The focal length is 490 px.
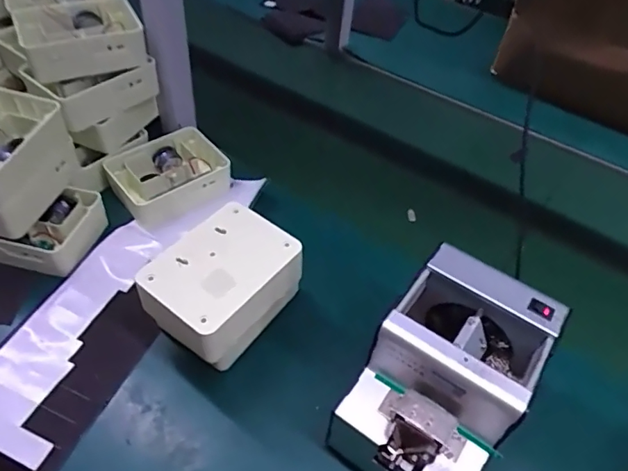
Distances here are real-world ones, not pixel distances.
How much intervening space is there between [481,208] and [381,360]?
0.478 m

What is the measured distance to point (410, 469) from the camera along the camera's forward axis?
1.313 ft

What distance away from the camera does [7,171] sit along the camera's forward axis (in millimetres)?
531

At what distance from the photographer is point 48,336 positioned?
52.6 centimetres

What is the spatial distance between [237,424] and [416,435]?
7.36 inches

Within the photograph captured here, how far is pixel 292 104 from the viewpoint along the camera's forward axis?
859 millimetres

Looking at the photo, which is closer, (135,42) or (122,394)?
(122,394)

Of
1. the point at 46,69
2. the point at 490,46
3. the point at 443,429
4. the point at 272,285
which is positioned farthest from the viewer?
the point at 490,46

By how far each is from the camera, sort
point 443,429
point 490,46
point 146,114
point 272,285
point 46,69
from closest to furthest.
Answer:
1. point 443,429
2. point 272,285
3. point 46,69
4. point 146,114
5. point 490,46

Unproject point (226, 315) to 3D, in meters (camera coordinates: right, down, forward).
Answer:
(-0.078, 0.072, 0.439)

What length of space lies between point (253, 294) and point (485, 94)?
844mm

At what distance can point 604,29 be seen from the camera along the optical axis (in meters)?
0.861

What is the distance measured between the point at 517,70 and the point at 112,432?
3.210 ft

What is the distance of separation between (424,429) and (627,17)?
2.645 feet

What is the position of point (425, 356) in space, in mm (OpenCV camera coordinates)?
(90, 97, 393)

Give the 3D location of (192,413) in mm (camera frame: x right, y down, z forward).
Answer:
(-122, 180, 493)

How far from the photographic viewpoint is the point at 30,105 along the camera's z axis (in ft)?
1.872

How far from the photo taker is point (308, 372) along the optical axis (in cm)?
53.6

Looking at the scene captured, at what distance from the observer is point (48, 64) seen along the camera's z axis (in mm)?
588

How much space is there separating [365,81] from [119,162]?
1.669 ft

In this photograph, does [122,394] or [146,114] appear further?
[146,114]

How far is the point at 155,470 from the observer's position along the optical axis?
0.454 m

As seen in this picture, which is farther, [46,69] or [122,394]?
[46,69]
